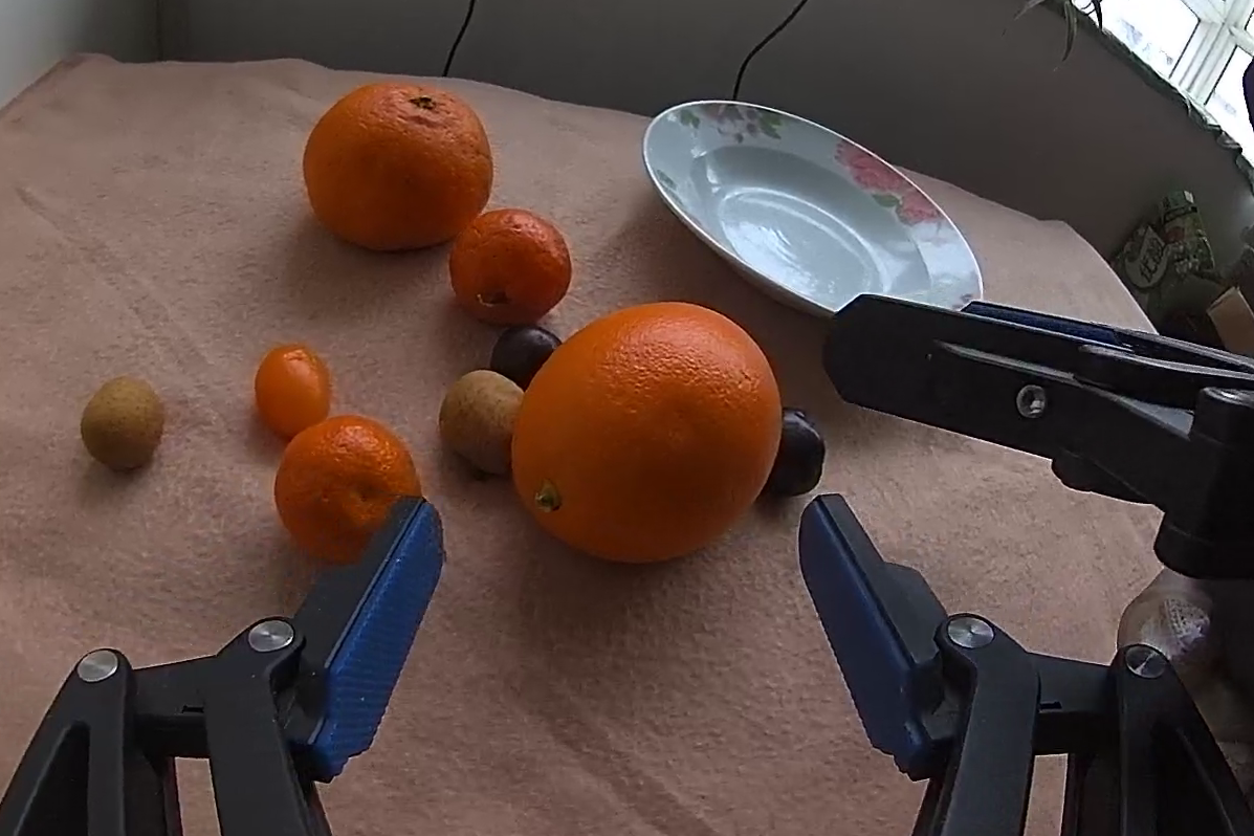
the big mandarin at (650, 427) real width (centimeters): 6.5
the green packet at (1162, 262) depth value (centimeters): 66.1
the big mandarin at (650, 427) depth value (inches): 5.4
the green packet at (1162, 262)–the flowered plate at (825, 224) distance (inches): 28.8
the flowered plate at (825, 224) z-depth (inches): 12.8
